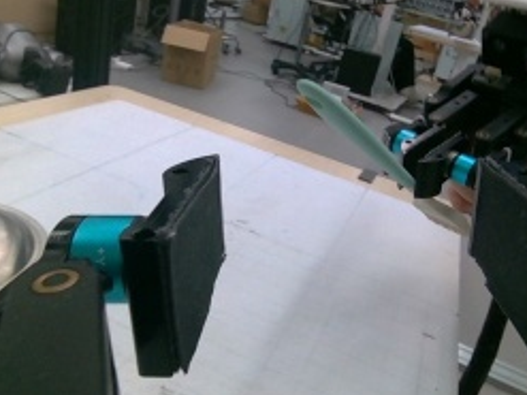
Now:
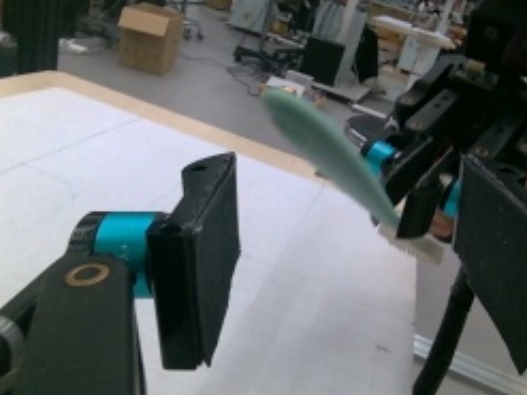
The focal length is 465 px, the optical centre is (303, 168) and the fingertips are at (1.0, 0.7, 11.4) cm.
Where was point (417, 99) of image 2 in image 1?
[441, 98]
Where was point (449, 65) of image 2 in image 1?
[472, 71]
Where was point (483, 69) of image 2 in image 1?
[500, 73]
